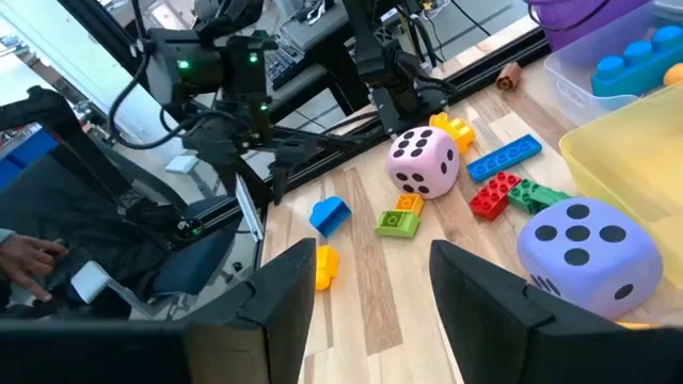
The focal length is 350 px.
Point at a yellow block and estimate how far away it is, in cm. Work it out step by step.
Position in the image: (326, 255)
Edge pixels: (327, 245), (327, 287)
Apparent size = 287 − 245 = 42 px
True size ≈ 5.8 cm
Depth = focal length × true size / apparent size = 350 × 5.8 / 42 = 48.3 cm
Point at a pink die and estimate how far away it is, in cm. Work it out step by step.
Position in the image: (423, 161)
Edge pixels: (389, 151), (457, 171)
Apparent size = √((457 − 389)² + (171 − 151)²) = 71 px
True size ≈ 10.2 cm
Depth = focal length × true size / apparent size = 350 × 10.2 / 71 = 50.3 cm
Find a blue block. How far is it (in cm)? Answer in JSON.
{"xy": [523, 148], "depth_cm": 46.6}
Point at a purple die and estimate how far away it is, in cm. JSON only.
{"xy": [589, 255], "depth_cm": 27.0}
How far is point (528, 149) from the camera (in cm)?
46.0
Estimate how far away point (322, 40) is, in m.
0.952
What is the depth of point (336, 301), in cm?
47.6
